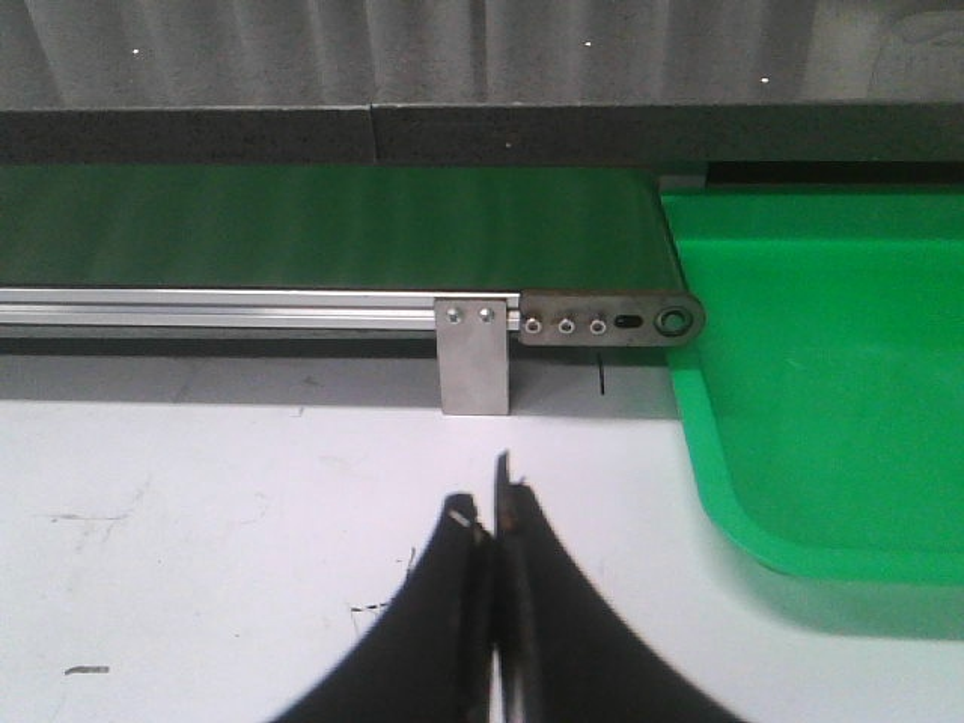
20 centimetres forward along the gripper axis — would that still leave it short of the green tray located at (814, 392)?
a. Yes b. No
a
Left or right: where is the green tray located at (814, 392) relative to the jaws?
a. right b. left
a
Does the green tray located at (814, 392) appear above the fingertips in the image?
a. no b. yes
b
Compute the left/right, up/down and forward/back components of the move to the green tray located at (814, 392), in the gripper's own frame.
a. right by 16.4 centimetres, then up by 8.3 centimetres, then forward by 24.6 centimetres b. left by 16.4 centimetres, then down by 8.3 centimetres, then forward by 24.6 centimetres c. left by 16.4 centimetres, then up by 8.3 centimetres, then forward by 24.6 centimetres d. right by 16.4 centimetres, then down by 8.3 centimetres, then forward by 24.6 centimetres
d
